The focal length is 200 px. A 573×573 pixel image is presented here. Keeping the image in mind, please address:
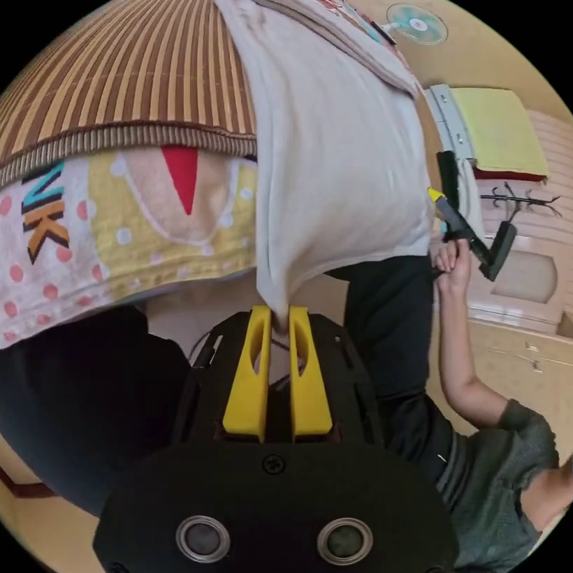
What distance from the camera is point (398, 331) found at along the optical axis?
1.319 feet

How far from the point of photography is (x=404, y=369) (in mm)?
367

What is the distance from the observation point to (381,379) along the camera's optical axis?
1.196 ft

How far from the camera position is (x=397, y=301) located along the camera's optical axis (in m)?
0.429

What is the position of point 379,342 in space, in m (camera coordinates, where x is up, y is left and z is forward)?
(-0.123, -0.213, 0.407)

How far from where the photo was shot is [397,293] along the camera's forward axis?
438mm

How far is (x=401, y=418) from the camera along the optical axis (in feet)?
0.918

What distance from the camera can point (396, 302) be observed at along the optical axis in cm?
42.9

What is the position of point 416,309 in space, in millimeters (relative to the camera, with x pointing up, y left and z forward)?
(-47, -313, 415)

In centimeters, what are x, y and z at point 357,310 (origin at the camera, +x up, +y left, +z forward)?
(-5.8, -18.0, 48.0)

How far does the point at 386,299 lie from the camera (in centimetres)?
44.3

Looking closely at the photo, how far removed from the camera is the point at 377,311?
0.442 metres
